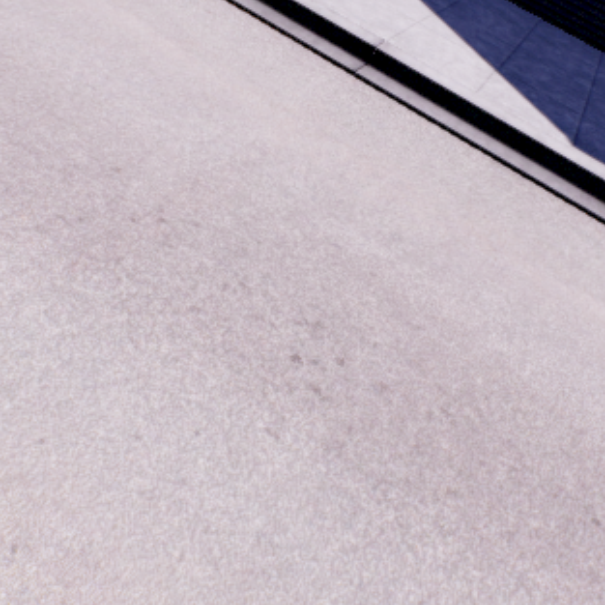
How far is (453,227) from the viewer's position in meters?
5.24

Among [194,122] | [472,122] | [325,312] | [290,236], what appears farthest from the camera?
[472,122]

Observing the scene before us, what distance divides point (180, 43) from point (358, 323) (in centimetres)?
349

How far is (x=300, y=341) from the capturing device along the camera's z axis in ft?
12.7

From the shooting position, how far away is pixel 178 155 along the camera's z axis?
15.3 feet

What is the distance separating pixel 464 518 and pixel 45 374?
225 cm

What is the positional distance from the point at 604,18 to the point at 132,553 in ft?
37.4

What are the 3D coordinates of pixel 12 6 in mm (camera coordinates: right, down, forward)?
(-2530, -2603, 5234)

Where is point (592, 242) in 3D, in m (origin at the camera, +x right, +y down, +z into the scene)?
(2.86, -0.60, 5.87)

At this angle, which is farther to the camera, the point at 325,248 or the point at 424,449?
the point at 325,248

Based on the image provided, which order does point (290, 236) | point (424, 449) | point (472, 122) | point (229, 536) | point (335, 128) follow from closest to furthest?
point (229, 536), point (424, 449), point (290, 236), point (335, 128), point (472, 122)

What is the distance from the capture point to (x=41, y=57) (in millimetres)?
4895

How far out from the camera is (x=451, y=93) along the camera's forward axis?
655cm

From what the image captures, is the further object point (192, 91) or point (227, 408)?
point (192, 91)

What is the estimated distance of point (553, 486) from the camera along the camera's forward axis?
3799mm

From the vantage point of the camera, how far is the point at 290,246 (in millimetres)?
4400

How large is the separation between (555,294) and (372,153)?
2.04 m

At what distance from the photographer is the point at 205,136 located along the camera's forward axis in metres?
4.92

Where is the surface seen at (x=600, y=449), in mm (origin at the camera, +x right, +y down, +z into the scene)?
(1939, 913, 4109)

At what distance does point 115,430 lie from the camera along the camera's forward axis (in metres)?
3.17

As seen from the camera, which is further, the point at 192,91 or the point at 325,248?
the point at 192,91

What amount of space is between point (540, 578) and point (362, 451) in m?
1.08

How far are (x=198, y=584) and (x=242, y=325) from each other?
1.38 meters
